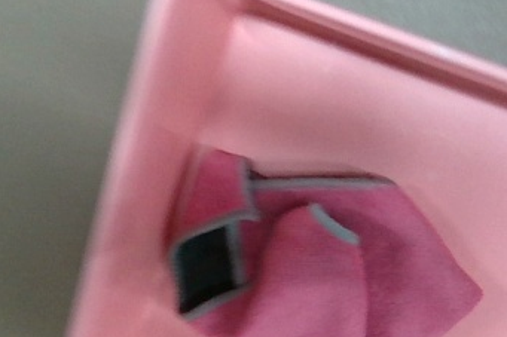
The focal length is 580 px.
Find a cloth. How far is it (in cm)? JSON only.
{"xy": [327, 276], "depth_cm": 27.8}
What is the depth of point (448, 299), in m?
0.30
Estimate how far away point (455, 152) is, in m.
0.30
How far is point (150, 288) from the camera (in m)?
0.34
